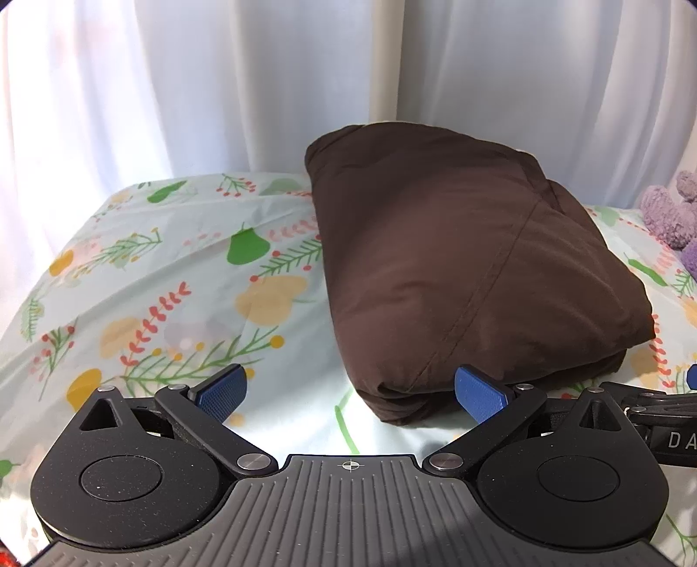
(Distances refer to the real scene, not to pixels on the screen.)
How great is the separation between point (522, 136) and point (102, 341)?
856 mm

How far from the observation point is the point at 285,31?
0.460 metres

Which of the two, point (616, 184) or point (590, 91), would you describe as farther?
point (616, 184)

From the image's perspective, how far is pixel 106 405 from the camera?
0.249 ft

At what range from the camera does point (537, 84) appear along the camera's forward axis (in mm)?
464

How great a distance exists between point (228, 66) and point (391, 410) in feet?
2.166

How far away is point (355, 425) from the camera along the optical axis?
0.296 meters

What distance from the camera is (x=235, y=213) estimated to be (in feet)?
1.773

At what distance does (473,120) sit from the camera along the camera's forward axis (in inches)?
22.32

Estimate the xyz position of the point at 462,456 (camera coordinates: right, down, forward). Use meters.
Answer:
(0.026, 0.038, 0.063)

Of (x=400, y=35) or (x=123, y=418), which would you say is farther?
(x=400, y=35)

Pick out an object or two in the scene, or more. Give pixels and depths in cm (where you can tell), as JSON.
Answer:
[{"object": "dark brown garment", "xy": [462, 271]}, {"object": "floral bedsheet", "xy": [174, 279], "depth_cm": 44.0}]

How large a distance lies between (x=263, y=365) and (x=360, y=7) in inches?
23.47

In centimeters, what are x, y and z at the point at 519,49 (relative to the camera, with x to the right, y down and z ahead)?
(32.1, -44.3, 41.9)

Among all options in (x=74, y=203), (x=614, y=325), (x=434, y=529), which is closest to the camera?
(x=434, y=529)

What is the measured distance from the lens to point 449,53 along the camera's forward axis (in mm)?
466

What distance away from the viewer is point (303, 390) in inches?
12.79

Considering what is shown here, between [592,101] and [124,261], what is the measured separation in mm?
957
